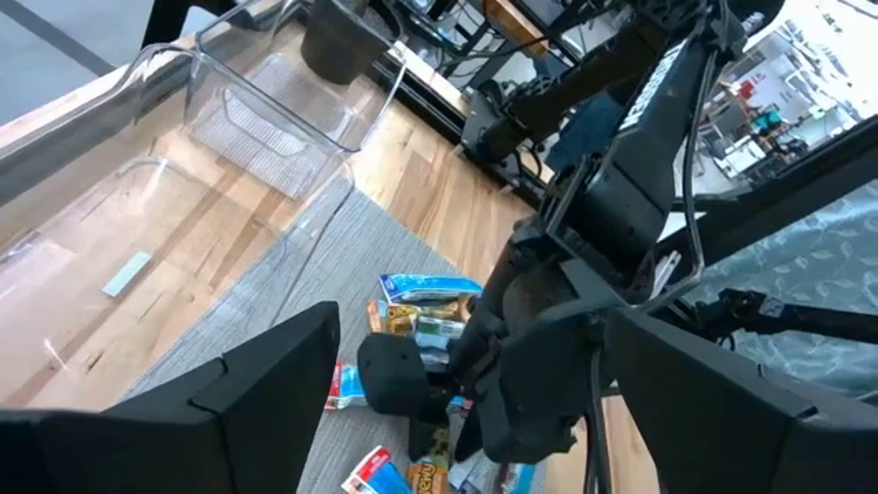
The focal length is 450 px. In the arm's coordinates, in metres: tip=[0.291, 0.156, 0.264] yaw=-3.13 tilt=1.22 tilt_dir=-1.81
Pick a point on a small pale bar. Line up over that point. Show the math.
Small pale bar: at (126, 275)
Spot straight below the gripper: below the image
Gap right in the image ≈ -0.118 m
Gap up in the image ≈ 0.150 m
Image right, in the arm's axes = (cos(yaw), sin(yaw)) = (cos(-3.13), sin(-3.13)) = (-1.000, -0.012)
Image up, in the arm's axes = (-sin(yaw), cos(yaw)) = (0.012, -1.000)
Move = gap right × image right + gap up × image up = -0.118 × (-1.000, -0.012) + 0.150 × (0.012, -1.000) = (0.120, -0.149) m
New position = tip + move = (0.291, 0.156) + (0.120, -0.149) = (0.411, 0.007) m
Length of the move = √(0.120² + (-0.149)²) = 0.191 m
Already lined up (within 0.02 m)? 0.191 ≥ 0.02, so no
